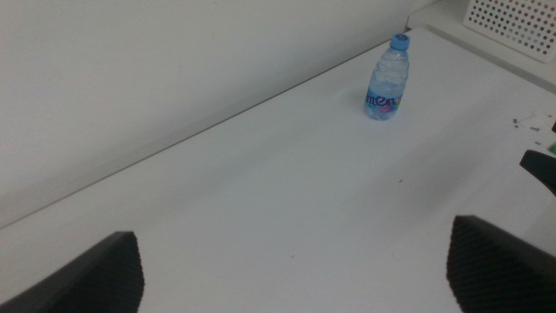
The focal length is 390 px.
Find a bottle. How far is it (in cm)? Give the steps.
Position in the image: (387, 78)
Endpoints: (377, 119), (401, 33)
Size in the image = sqrt((401 - 377)**2 + (119 - 33)**2) = 89 px
Actual size ~ 15.3 cm
Depth = focal length * actual size / size in the image = 390 * 15.3 / 89 = 67.0 cm
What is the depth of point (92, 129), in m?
0.622
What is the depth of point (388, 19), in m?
0.976
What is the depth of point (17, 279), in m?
0.520
